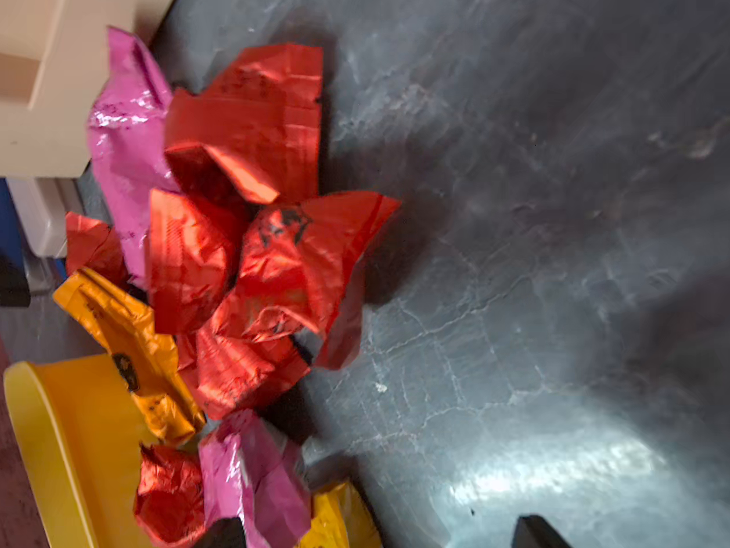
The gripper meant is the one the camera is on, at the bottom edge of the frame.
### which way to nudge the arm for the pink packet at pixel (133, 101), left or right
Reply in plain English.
The lateral correction needed for the pink packet at pixel (133, 101) is to the left.

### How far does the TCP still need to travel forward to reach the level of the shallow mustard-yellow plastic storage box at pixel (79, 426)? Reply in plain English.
The approach depth from the fingertips to the shallow mustard-yellow plastic storage box at pixel (79, 426) is about 15.2 centimetres.

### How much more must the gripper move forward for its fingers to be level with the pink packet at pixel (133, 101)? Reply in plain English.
Looking down the gripper's axis, the fingertips are behind the pink packet at pixel (133, 101) by 16.0 centimetres.

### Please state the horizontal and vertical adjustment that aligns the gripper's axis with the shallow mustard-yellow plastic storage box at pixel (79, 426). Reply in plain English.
The alignment correction needed for the shallow mustard-yellow plastic storage box at pixel (79, 426) in the end effector's frame is 20.9 centimetres left and 9.7 centimetres down.

